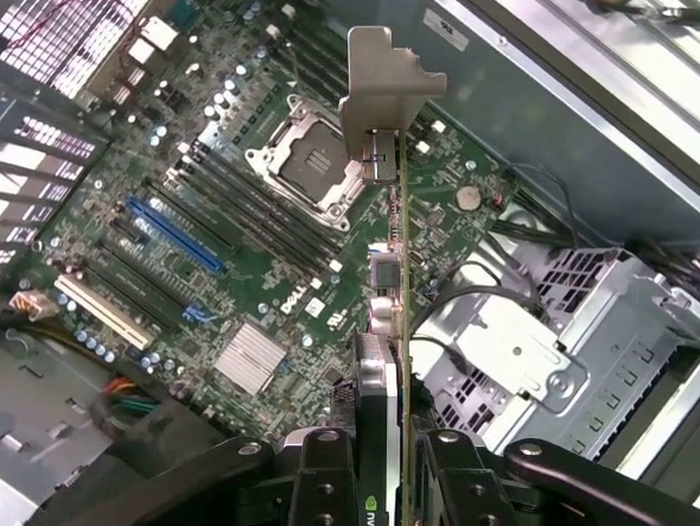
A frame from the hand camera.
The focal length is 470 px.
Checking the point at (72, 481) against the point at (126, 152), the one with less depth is the point at (72, 481).
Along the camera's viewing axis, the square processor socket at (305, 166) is 37.5 cm out.
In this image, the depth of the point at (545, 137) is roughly 28.9 cm.
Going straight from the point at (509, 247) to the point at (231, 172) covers 24.0 cm.
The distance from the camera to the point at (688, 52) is 40.3 cm.
